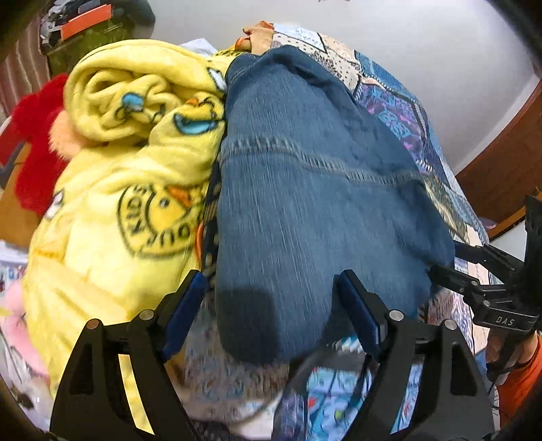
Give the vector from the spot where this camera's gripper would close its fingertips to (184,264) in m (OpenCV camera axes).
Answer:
(-0.076, 0.005, 0.037)

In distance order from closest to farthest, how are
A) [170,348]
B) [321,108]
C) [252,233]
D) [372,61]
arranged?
[170,348] → [252,233] → [321,108] → [372,61]

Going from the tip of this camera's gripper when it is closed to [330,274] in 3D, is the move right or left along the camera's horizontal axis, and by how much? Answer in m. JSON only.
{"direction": "right", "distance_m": 0.033}

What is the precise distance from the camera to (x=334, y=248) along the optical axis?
0.119 metres

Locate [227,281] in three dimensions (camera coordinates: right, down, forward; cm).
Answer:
(-2.4, 3.3, 10.6)

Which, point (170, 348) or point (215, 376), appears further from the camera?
point (215, 376)

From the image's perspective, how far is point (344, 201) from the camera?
14.1 centimetres

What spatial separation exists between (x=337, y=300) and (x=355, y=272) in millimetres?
23

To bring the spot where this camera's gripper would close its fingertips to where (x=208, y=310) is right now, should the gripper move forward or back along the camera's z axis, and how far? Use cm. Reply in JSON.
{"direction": "forward", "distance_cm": 4.2}

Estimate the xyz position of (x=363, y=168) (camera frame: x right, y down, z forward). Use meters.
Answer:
(0.083, -0.045, 0.170)

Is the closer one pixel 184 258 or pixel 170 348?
pixel 170 348

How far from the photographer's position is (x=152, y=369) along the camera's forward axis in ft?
0.143

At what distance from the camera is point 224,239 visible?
0.114m

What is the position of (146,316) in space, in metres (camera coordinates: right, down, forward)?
(-0.051, 0.040, 0.067)

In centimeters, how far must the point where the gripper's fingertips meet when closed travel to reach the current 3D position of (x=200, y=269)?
7.5

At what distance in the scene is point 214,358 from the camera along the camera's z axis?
0.510 ft

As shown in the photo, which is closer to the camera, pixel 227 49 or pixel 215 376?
pixel 215 376

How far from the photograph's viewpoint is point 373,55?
2.960 ft

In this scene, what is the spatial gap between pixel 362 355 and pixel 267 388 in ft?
0.361

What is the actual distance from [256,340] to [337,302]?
49mm

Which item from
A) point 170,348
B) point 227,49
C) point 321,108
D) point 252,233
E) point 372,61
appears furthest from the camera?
point 372,61

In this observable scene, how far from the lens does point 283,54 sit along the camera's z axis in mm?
165

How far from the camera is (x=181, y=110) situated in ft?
0.579

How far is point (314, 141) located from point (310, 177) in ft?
0.123

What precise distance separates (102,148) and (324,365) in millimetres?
340

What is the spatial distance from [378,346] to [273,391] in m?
0.152

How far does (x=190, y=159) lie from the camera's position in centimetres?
18.3
